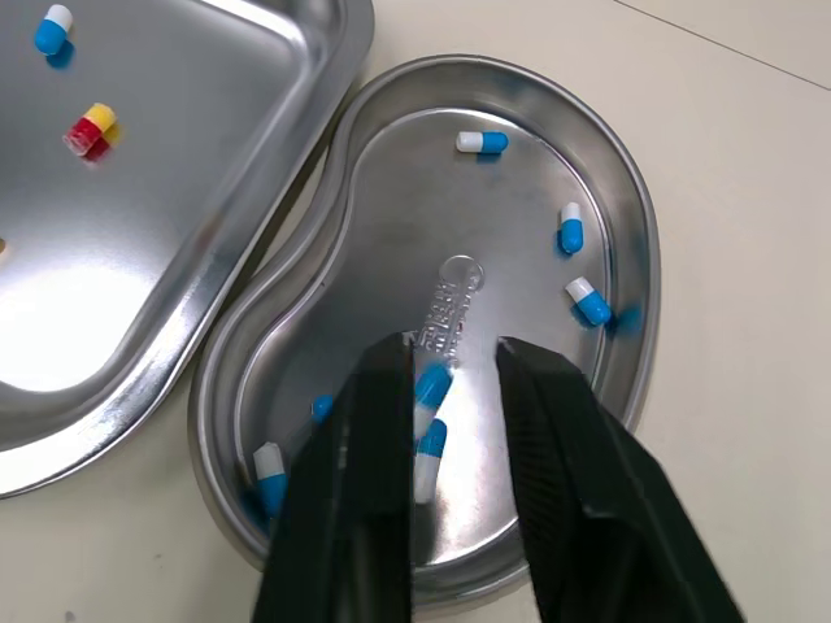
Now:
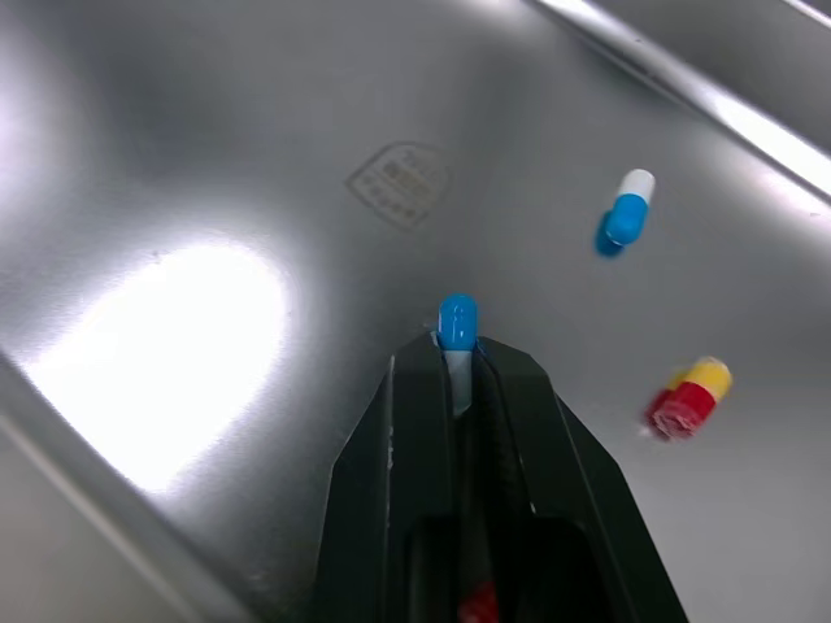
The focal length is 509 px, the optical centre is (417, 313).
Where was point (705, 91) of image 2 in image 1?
out of view
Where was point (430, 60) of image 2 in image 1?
out of view
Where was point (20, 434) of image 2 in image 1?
out of view
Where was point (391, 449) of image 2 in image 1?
on the gripper
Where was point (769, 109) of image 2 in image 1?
out of view
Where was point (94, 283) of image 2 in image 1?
out of view
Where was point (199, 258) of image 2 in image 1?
out of view
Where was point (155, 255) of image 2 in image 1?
out of view
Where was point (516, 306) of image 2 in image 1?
out of view
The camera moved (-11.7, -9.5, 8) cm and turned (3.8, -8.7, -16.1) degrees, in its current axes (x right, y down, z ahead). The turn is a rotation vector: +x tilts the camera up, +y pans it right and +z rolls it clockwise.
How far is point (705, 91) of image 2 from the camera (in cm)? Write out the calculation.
In image 1: out of view, so can't triangulate
Depth by eye ≈ 13.9 cm
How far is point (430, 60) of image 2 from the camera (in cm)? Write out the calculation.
In image 1: out of view, so can't triangulate
Depth by eye ≈ 14.1 cm
